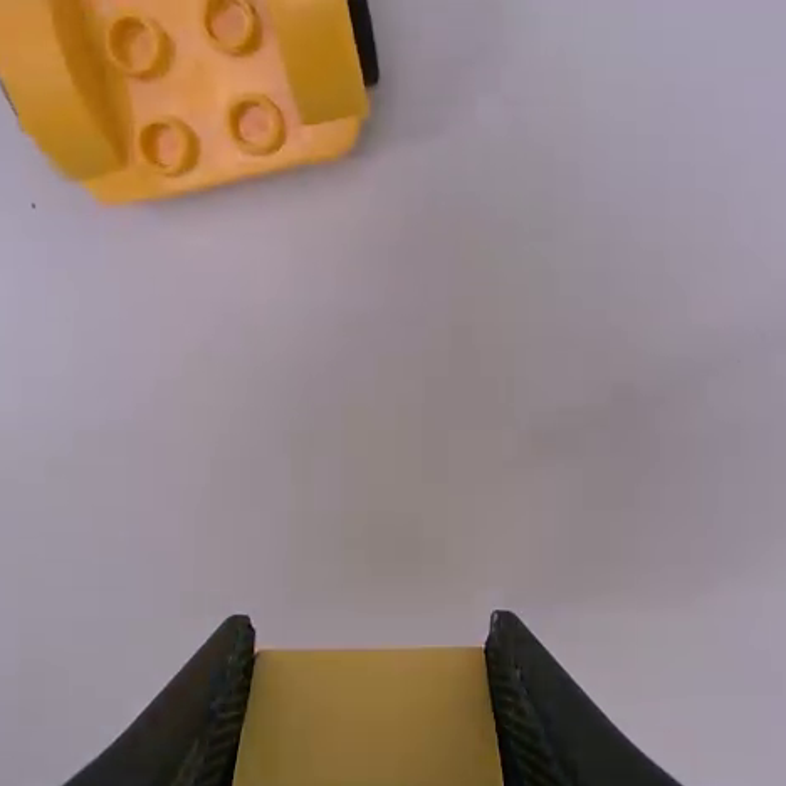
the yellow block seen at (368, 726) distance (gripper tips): 1.3 centimeters
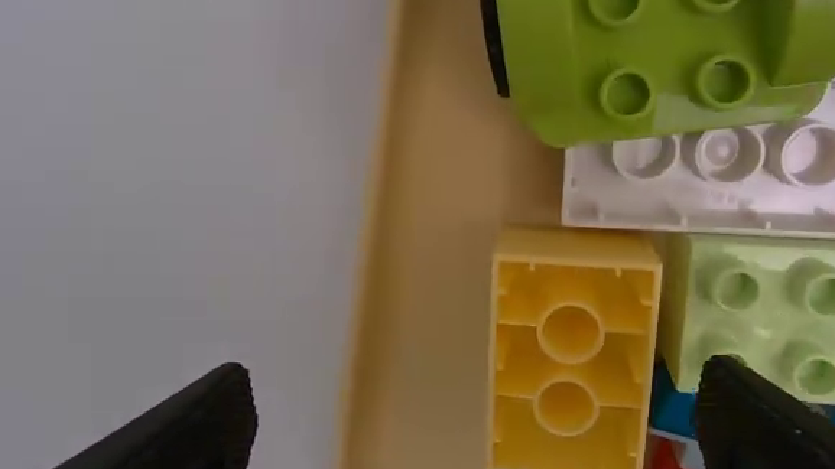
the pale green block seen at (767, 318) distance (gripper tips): 6.5 centimeters
